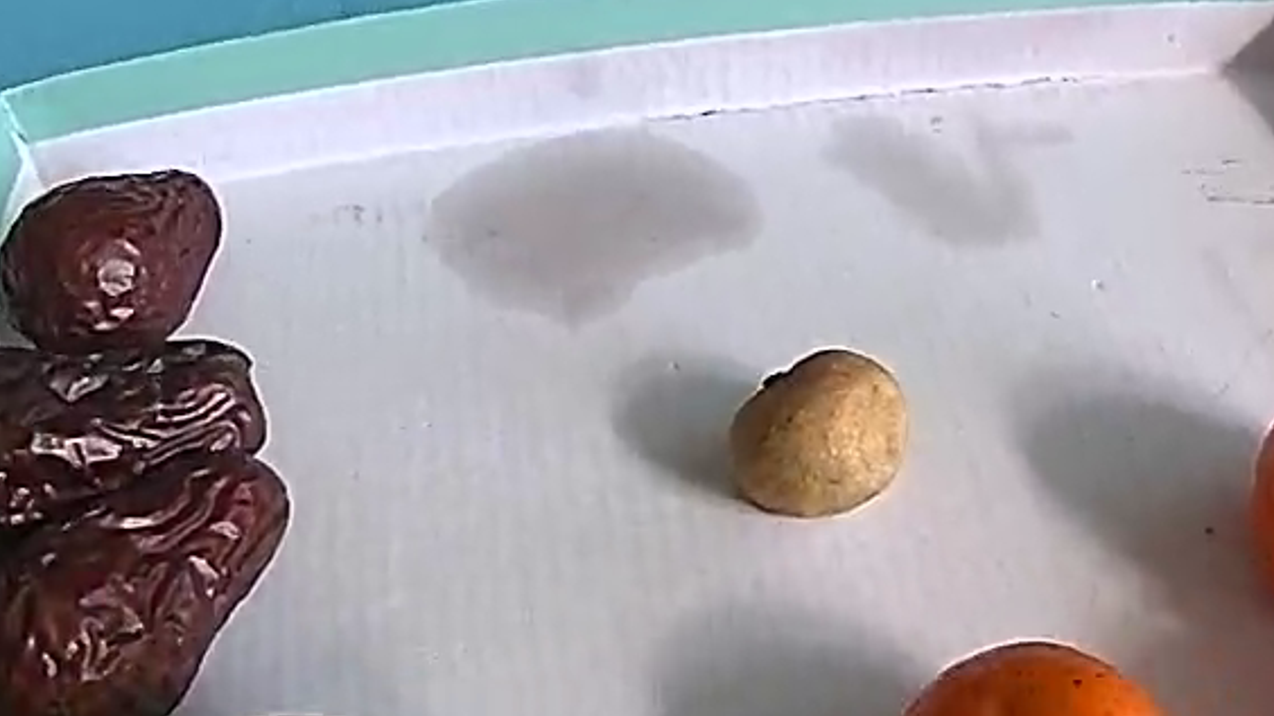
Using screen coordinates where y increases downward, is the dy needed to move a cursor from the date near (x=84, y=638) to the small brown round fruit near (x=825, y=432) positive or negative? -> negative
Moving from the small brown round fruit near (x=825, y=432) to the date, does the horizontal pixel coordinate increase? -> no
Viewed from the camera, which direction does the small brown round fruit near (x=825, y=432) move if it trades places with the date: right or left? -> left
